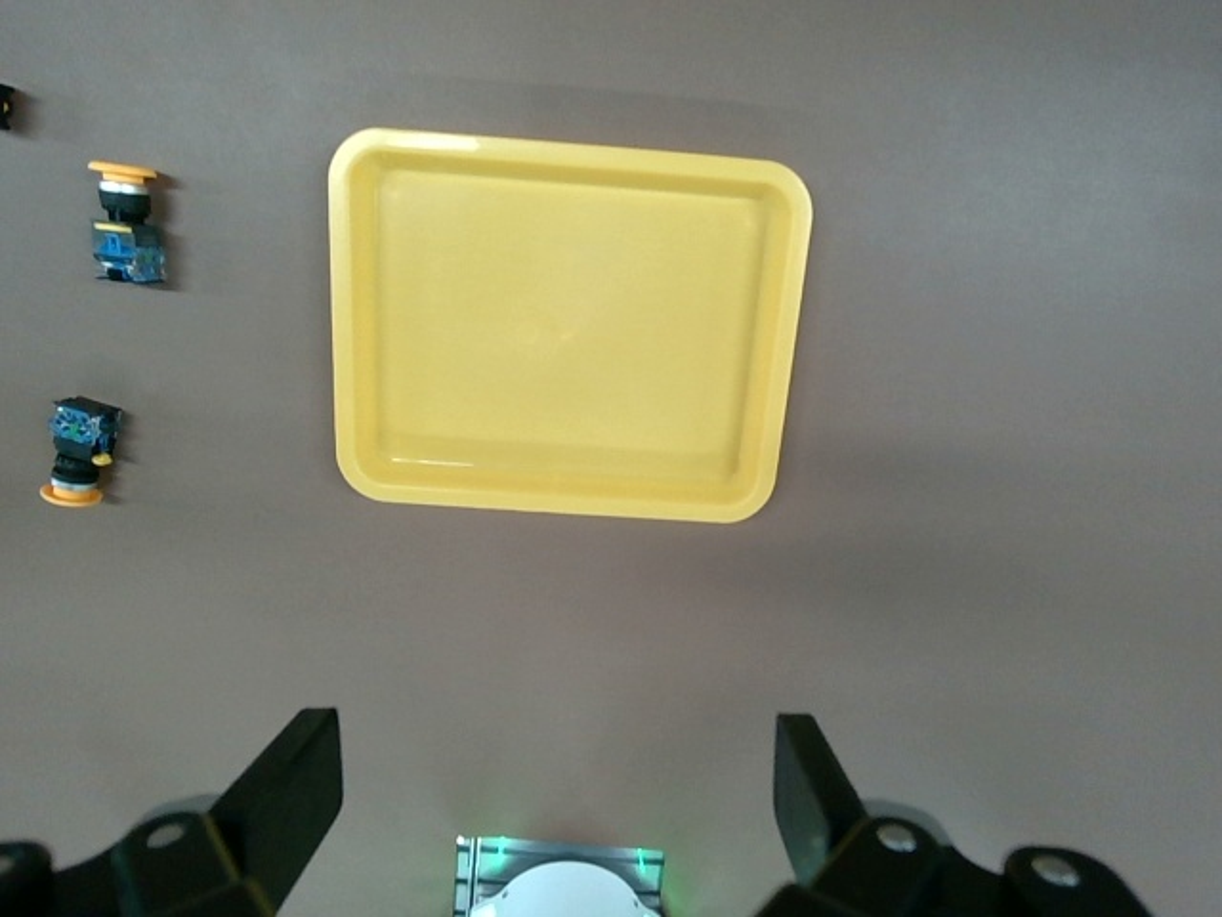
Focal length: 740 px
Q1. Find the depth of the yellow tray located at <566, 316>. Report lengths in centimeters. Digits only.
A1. 55.5

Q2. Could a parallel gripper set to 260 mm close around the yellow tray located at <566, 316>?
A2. No.

